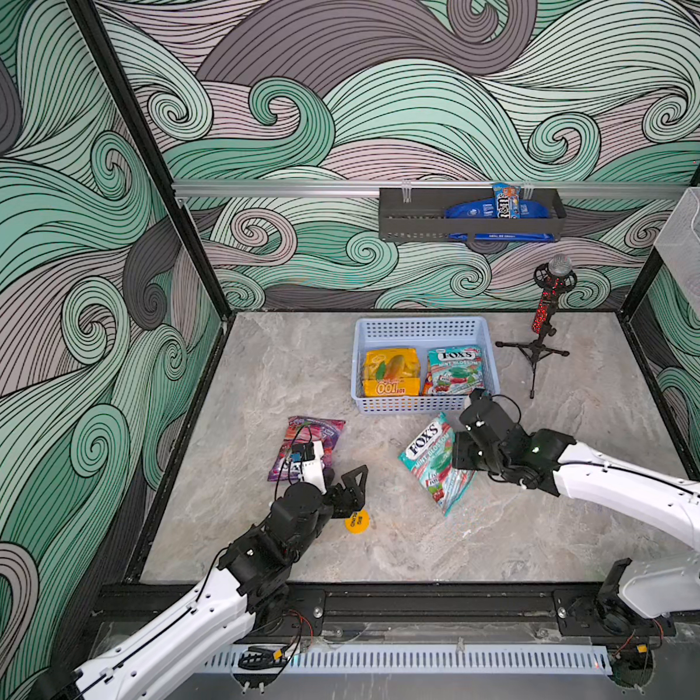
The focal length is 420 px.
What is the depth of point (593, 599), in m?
0.76
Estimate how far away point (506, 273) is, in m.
1.18
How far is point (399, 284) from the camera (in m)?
1.21
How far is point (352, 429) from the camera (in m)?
0.99
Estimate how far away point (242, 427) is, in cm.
99.5
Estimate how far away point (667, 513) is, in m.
0.46
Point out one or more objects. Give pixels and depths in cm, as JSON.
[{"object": "red microphone on tripod", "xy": [557, 276], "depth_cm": 96.2}, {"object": "small snack packet on shelf", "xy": [507, 195], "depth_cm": 92.5}, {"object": "white slotted cable duct", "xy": [588, 660], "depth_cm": 70.7}, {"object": "blue package on shelf", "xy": [529, 209], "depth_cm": 93.9}]
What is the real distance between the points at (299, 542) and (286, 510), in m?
0.08
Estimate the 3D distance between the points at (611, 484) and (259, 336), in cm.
95.8
